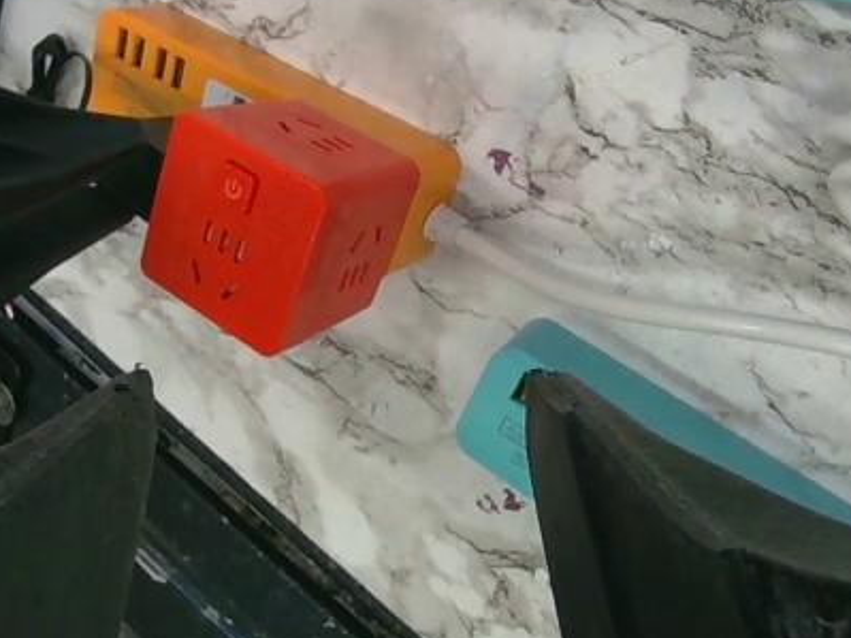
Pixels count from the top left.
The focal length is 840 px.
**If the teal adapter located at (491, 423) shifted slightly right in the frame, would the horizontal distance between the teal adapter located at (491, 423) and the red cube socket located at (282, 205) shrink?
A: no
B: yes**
A

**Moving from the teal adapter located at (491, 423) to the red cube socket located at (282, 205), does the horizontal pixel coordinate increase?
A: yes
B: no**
B

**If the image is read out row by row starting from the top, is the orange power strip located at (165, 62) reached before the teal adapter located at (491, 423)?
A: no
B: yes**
B

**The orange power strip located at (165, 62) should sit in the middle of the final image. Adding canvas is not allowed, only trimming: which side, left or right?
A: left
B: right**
B

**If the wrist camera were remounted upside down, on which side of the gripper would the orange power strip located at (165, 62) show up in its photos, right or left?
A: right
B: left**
A

